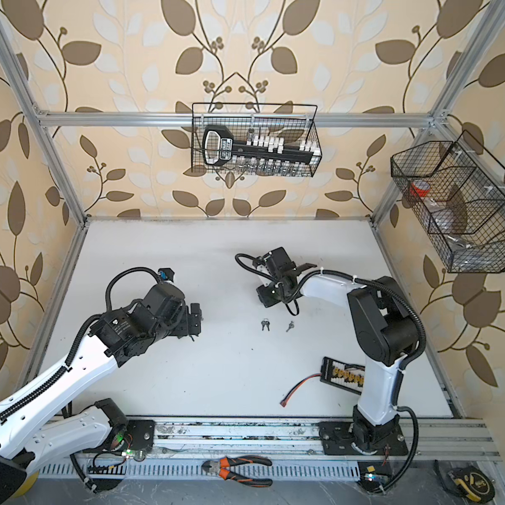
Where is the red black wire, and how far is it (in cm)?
(284, 403), 80.4 cm
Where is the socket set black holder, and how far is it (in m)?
(266, 150), 0.846 m
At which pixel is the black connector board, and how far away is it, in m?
(345, 376), 0.828 m
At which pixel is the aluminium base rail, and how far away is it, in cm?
(289, 448), 74.1 cm
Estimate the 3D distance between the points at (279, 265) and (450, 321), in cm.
53.8
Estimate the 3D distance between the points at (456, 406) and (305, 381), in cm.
41.3
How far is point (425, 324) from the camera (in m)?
0.997
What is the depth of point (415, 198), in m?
0.829
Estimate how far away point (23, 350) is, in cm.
91.9
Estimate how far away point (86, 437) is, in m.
0.588
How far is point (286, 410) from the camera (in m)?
0.797
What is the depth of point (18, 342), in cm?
88.9
